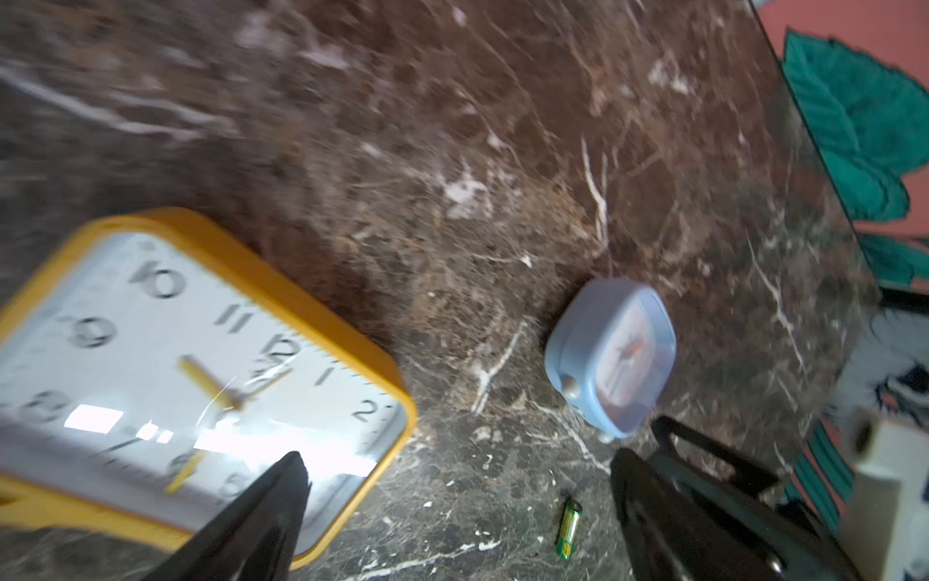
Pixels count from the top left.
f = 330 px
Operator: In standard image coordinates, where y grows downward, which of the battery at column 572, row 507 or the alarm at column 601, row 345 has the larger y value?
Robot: the battery
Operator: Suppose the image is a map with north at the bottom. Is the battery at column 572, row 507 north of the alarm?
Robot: yes
